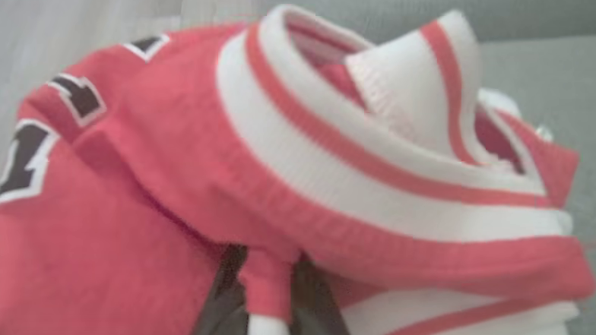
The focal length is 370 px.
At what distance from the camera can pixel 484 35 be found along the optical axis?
0.423 meters

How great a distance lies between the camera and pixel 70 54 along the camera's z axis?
91.3 centimetres

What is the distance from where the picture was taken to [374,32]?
0.427 m

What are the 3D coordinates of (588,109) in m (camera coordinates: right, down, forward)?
(0.181, -0.037, 0.245)

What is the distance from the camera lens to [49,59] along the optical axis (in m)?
0.901

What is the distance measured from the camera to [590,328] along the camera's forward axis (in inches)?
6.36

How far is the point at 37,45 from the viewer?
3.091 feet

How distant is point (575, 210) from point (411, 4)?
0.295 meters

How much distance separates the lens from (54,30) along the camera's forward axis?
3.214 ft

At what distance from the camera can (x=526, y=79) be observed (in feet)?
0.869

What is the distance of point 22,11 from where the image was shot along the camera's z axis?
3.433ft

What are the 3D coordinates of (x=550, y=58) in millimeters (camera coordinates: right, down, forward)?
(180, -78, 281)

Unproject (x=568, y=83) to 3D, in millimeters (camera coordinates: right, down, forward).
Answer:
(180, -57, 263)
